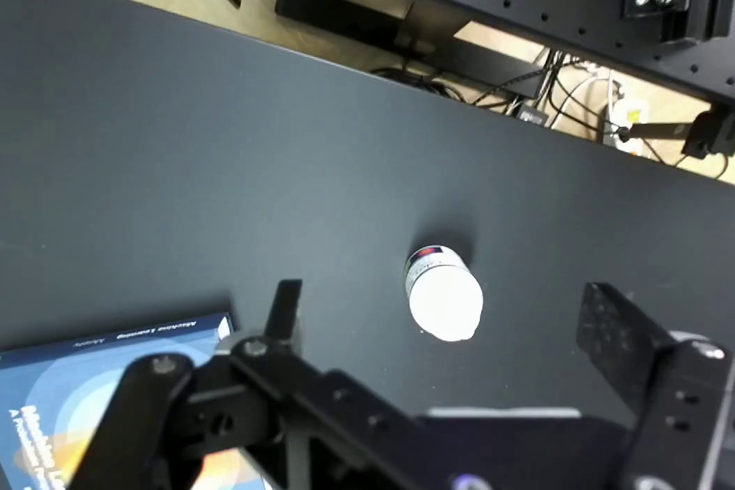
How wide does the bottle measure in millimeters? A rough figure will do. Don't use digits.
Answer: fifty-four millimetres
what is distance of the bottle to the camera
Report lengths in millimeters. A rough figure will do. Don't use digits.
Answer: three hundred seventy-four millimetres
